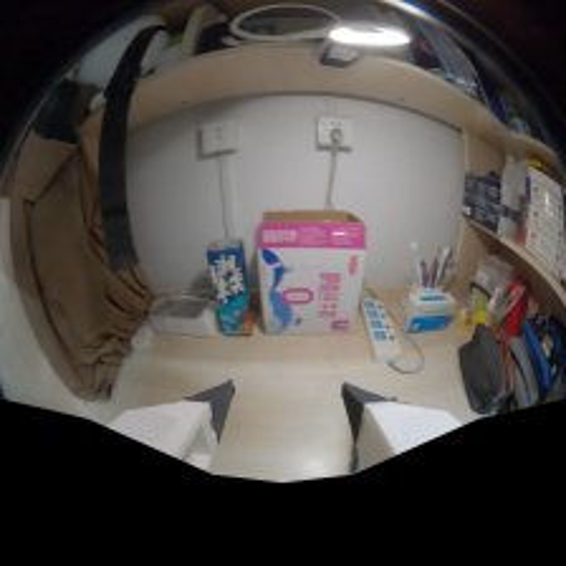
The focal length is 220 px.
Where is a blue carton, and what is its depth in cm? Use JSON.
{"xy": [226, 261], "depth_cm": 44.1}
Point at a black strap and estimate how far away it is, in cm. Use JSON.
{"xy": [120, 248], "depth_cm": 26.0}
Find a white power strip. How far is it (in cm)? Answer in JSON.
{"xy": [385, 342], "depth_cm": 45.6}
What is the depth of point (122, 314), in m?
0.440
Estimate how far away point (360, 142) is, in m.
0.473
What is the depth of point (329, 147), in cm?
48.8
